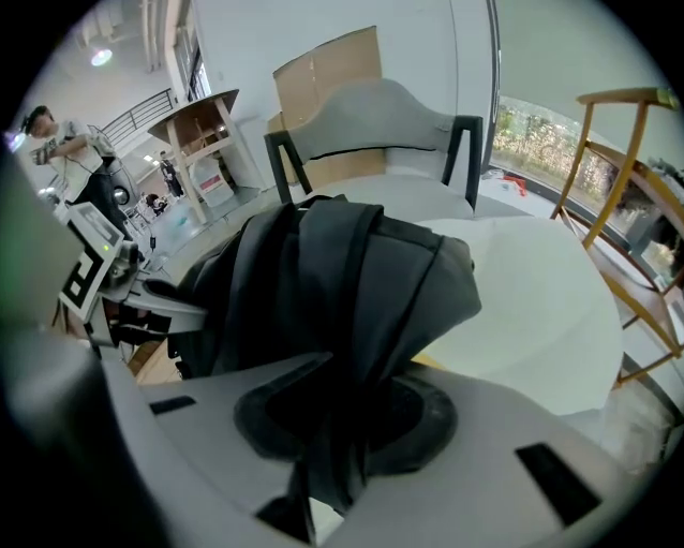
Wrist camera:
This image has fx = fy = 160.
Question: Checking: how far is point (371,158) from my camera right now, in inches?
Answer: I'd say 23.8 inches.

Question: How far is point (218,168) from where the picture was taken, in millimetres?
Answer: Point (218,168) sits about 1125 millimetres away.

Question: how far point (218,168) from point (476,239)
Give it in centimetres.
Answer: Around 187.7 centimetres.

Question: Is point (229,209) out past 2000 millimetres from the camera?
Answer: Nope.

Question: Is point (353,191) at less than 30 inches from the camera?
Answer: Yep.

